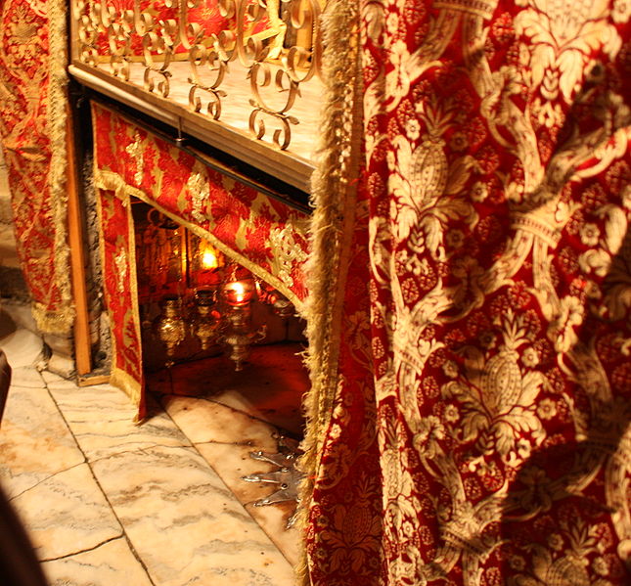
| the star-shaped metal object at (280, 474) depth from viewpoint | 3.3 m |
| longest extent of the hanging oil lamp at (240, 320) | 0.3 m |
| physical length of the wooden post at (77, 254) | 0.9 m |
